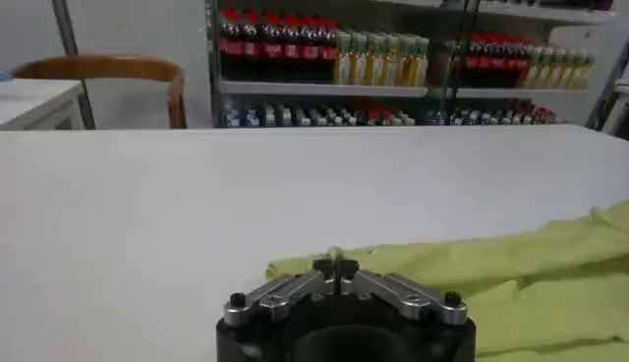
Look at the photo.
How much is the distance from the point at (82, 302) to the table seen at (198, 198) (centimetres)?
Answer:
15.3 cm
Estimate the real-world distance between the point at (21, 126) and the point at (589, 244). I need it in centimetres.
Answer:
82.3 cm
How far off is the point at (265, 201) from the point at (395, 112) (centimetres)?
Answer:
136.1 cm
